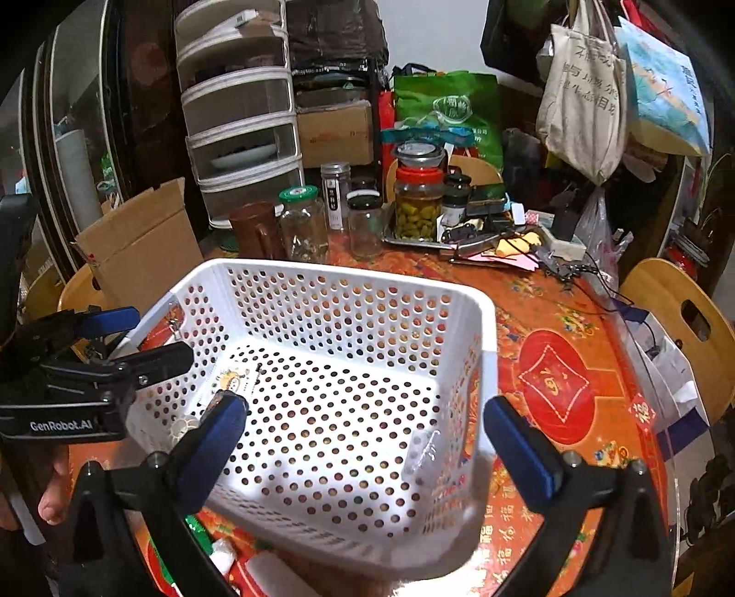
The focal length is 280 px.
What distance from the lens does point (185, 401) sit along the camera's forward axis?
0.880 ft

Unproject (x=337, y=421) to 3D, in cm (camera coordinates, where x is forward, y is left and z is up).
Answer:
(26.0, 2.5, -10.2)

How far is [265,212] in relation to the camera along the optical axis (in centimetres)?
43.3

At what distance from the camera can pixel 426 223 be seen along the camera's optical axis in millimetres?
489

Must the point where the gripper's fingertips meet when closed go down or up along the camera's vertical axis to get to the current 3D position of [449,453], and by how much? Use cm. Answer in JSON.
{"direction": "down", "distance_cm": 7.0}

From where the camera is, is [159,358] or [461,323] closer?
[159,358]

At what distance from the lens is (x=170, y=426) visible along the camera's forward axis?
242 millimetres

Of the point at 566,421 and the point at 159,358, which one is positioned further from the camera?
the point at 566,421

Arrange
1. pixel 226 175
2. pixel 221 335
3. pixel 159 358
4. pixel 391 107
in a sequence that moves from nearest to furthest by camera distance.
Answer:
pixel 159 358
pixel 221 335
pixel 226 175
pixel 391 107

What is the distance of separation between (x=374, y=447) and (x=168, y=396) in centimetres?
22.5

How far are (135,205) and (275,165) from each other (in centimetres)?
27.7

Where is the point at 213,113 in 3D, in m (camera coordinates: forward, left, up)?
(0.365, 0.277, 0.374)

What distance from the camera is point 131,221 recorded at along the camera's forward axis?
0.329m

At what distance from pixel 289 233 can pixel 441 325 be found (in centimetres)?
28.8

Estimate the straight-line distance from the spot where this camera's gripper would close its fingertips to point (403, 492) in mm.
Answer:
139

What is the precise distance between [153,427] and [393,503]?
0.243 meters

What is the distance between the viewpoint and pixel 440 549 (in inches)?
3.63

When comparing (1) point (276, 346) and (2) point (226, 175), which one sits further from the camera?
(2) point (226, 175)

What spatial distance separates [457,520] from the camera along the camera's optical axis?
0.100 metres

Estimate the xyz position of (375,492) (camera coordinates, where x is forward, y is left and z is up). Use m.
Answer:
(0.207, -0.010, -0.151)

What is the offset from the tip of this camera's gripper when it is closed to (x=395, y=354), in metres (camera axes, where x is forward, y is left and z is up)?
(0.159, -0.031, -0.004)

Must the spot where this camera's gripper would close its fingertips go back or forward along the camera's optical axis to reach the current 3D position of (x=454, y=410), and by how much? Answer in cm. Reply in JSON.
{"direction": "forward", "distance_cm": 9.3}

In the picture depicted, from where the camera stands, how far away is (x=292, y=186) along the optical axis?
52.6cm

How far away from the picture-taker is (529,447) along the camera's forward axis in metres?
0.073

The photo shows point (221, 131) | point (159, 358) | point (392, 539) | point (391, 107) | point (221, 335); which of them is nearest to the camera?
point (159, 358)

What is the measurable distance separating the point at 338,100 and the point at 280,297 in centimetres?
74.1

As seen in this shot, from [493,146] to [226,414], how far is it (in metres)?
1.032
